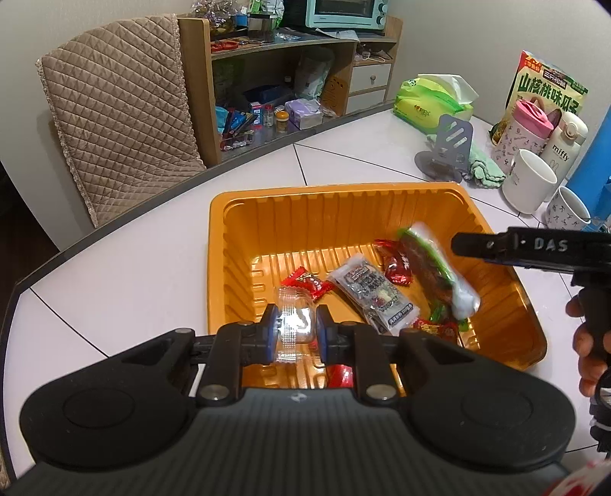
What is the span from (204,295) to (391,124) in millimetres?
460

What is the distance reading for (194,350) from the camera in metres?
0.090

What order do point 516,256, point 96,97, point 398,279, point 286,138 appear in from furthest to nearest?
point 96,97
point 286,138
point 398,279
point 516,256

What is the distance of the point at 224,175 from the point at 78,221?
3.570 feet

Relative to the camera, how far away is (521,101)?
378 millimetres

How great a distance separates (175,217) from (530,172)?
20.04 inches

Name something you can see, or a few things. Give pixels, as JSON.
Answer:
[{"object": "clear wrapped candy", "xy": [291, 327]}]

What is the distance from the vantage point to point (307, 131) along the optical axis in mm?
456

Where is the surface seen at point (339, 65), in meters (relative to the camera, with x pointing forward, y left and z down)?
(0.970, -0.163, -0.696)

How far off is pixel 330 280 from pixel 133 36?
32.55 inches

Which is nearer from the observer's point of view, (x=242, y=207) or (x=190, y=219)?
(x=242, y=207)

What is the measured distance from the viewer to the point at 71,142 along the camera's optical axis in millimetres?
591

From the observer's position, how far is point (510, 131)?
1.304ft

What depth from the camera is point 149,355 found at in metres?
0.077

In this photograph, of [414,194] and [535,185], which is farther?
[535,185]

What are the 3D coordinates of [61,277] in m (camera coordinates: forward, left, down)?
(0.252, 0.285, 0.044)

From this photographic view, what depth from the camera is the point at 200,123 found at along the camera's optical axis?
81.8cm

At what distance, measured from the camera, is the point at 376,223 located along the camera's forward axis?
0.962 ft
